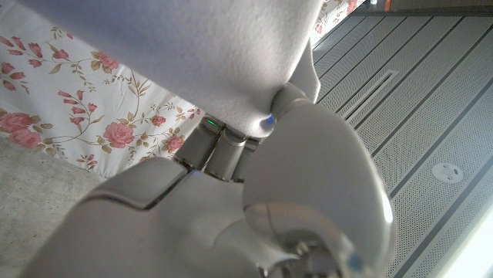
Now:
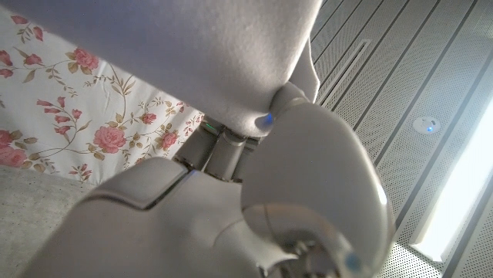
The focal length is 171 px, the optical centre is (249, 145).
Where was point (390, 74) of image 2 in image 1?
[413, 111]
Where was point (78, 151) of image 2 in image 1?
[87, 142]
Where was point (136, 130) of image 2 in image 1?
[145, 130]
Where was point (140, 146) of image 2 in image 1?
[146, 145]
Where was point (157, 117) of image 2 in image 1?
[166, 121]
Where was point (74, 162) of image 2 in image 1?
[82, 151]
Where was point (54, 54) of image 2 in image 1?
[80, 52]
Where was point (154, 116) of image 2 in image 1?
[164, 120]
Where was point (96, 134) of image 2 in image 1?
[107, 129]
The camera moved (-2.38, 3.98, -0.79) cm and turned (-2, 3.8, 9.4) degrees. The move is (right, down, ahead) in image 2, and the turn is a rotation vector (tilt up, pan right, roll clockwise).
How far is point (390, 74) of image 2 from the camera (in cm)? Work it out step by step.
Same point in image 1: (413, 111)
Lens distortion: small, but non-square pixels can throw off triangulation
Estimated depth ≈ 121.6 cm
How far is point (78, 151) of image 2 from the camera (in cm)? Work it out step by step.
Same point in image 1: (87, 142)
Lens distortion: small
Without the rotation = (87, 142) rotated by (2, -3.8, -9.4) degrees = (66, 165)
Disparity in y = 165 - 151 = 14 px
Pixels from centre = 165 - 145 = 20 px
Depth = (focal length × move down - pixels from centre × move ahead) / disparity = (171 × 3.98 - 20 × (-0.79)) / 14 = (680.58 - (-15.8)) / 14 = 696.38 / 14 = 49.7 cm
